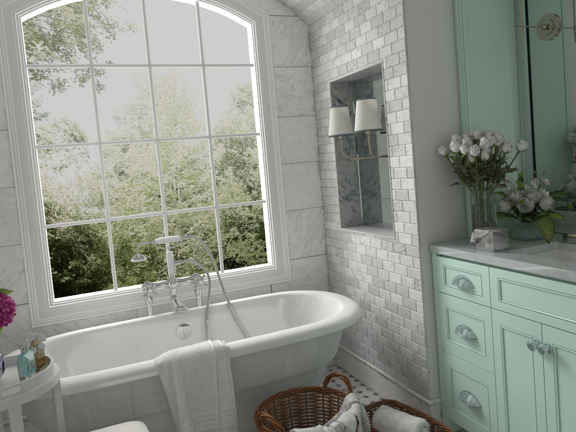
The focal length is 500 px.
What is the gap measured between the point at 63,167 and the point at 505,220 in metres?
6.92

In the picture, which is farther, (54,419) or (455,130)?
(455,130)

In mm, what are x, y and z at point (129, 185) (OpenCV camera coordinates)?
(-2640, -152, 8308)

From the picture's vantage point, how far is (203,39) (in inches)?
343

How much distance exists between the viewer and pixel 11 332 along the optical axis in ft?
10.4

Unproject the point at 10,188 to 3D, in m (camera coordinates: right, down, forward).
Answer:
(-1.76, -0.04, 3.15)

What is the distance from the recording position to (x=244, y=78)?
29.6 feet

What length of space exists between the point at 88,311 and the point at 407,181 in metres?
2.26

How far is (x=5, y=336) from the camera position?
3167 mm

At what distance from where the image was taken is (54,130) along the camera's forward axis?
785cm

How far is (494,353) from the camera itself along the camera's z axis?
254cm

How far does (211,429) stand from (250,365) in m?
0.37

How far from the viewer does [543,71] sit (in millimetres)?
2934

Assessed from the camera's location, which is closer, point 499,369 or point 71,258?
point 499,369

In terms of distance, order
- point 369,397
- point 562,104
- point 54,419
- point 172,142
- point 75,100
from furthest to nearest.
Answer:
point 172,142
point 75,100
point 369,397
point 562,104
point 54,419

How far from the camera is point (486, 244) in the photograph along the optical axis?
2.60 metres

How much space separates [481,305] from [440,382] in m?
0.67

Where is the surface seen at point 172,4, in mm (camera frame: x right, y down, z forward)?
(-1970, -3252, 8493)

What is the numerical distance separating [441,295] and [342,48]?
5.84 feet

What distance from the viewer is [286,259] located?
3894 mm

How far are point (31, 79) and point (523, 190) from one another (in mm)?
7426

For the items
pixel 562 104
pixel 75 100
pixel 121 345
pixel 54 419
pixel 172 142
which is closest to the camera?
pixel 54 419

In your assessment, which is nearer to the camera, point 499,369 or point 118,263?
point 499,369
